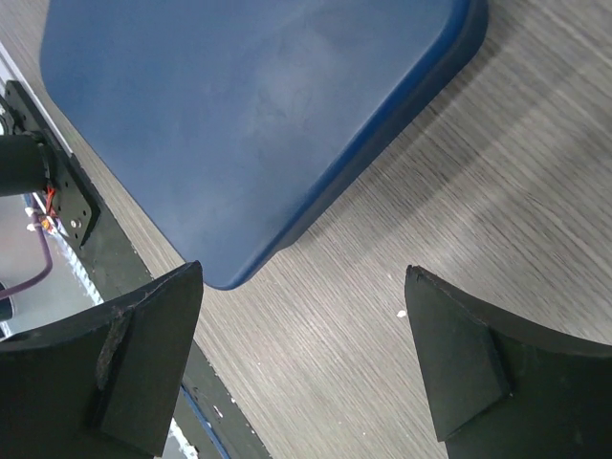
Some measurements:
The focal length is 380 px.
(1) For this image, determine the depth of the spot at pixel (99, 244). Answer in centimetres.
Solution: 39.4 centimetres
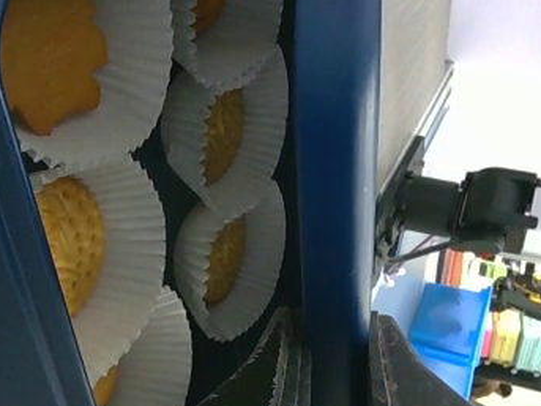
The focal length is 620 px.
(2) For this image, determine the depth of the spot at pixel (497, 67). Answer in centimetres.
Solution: 87.0 centimetres
